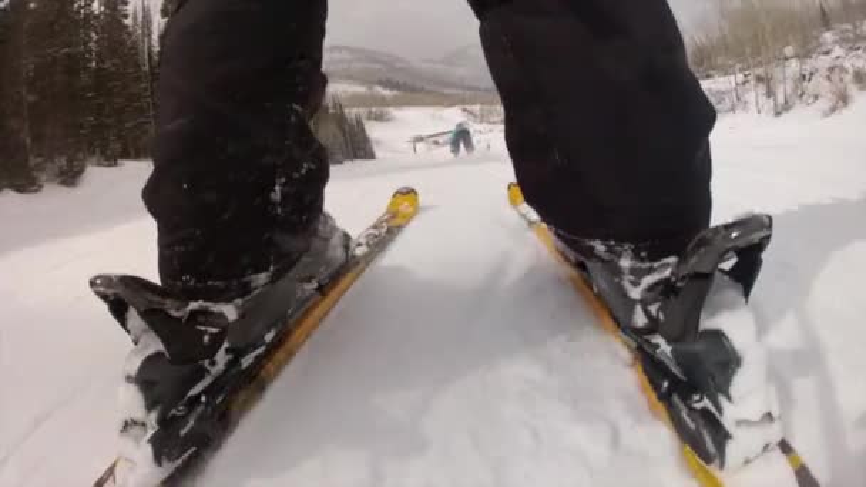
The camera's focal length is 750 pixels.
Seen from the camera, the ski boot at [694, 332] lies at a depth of 61.7 centimeters.
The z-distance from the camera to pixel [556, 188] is 63.8 centimeters.
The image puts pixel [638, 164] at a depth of 62.1 centimeters.
